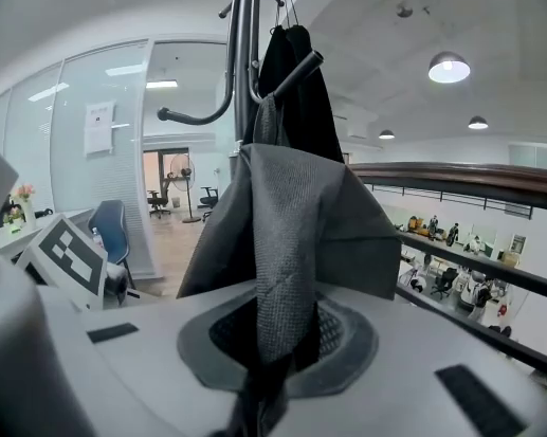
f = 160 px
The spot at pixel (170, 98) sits 9.0 ft from the camera.
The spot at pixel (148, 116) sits 8.9 ft from the camera.
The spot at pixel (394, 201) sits 15.4 ft from the camera.
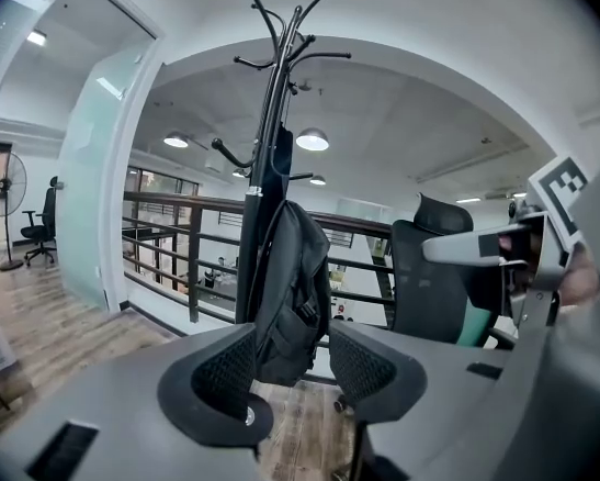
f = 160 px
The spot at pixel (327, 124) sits 11.2 ft from the camera.
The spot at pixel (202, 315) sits 3.4 ft from the camera.
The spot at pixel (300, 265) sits 1.1 ft from the camera.
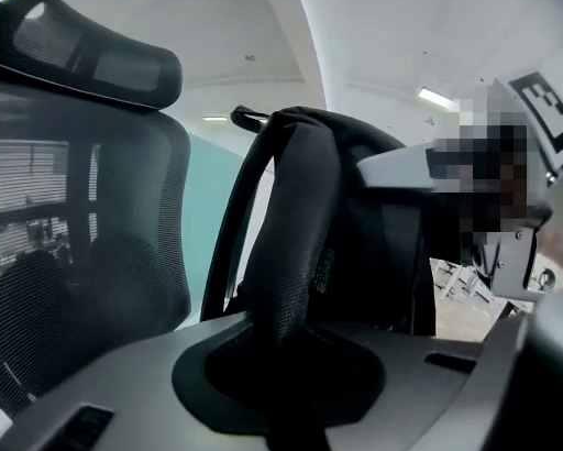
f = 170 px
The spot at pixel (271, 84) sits 11.3 ft from the camera.
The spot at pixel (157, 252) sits 1.0 ft from the camera.
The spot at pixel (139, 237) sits 0.8 ft from the camera.
